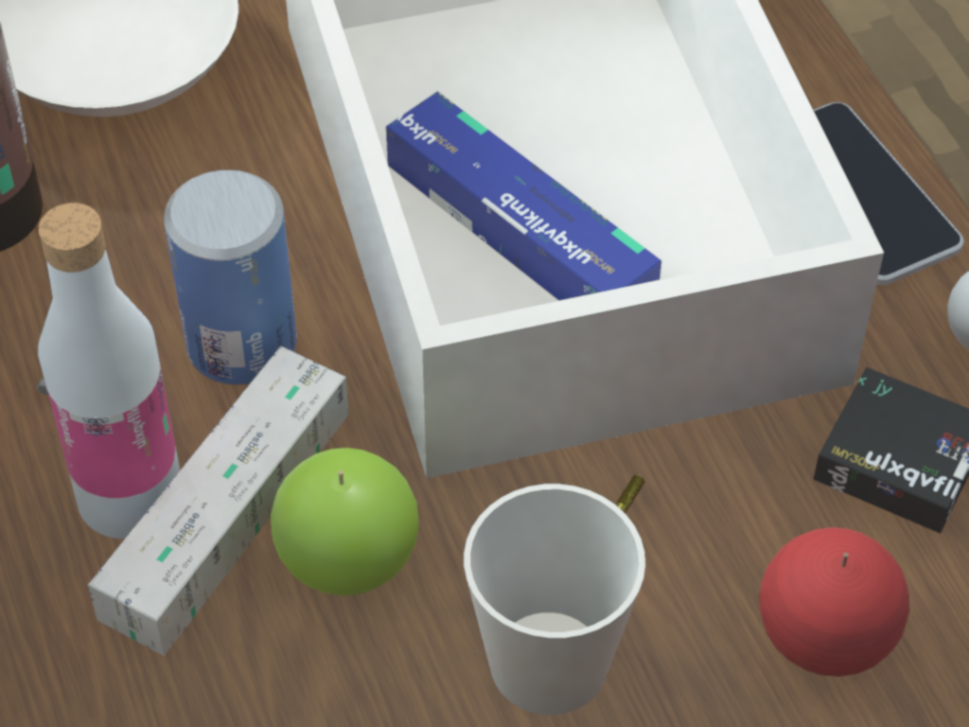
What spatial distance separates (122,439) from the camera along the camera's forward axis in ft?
3.750

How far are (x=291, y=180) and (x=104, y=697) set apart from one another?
1.243ft

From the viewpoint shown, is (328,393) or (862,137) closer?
(328,393)

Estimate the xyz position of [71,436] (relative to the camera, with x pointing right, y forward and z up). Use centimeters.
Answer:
(-21.8, 114.7, -3.9)

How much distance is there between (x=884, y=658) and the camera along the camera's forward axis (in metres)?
1.142

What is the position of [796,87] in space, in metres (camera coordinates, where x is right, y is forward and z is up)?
(0.182, 1.265, 0.161)

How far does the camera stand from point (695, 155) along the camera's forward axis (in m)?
1.391

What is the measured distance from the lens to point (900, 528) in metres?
1.221

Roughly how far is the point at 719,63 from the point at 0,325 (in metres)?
0.473

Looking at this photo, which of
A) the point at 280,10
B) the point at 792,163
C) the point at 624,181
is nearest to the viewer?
the point at 792,163

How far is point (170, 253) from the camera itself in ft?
3.978

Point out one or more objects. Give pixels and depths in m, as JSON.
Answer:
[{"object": "can", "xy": [231, 274], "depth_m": 1.196}]

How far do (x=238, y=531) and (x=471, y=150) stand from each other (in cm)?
29.8

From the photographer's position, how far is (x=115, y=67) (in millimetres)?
1436

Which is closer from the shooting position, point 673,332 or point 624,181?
point 673,332

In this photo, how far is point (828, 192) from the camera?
3.993ft

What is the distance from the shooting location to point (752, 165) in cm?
134.4

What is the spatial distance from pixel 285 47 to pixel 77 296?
1.406 feet
